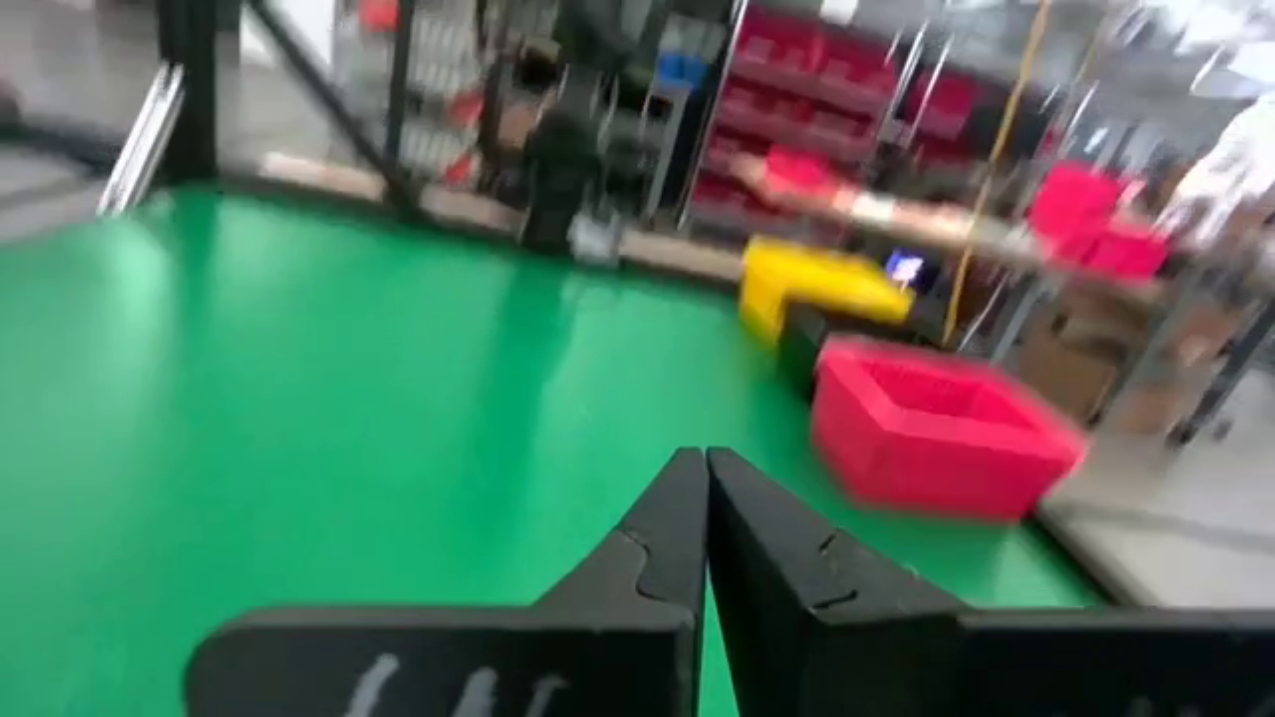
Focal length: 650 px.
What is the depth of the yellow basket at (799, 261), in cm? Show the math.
Actual size ≈ 16.2 cm
Opposite edges: (742, 285), (904, 319)
Apparent size = √((904 - 742)² + (319 - 285)²) = 166 px
Depth = focal length × actual size / apparent size = 650 × 16.2 / 166 = 63.4 cm
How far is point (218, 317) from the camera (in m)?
0.417
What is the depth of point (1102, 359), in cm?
309.1
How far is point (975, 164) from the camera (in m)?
3.650
